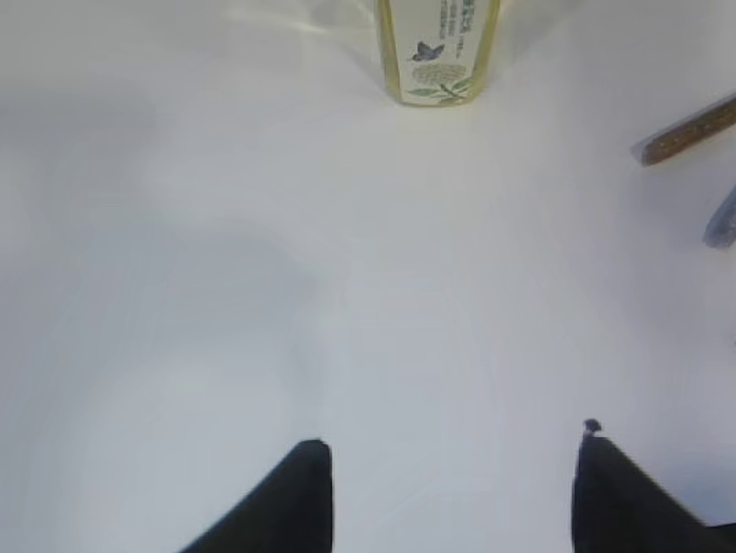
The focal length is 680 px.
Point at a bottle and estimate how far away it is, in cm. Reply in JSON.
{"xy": [436, 42], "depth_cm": 32.5}
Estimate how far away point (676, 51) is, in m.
0.419
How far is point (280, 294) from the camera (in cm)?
39.5
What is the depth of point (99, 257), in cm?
39.3
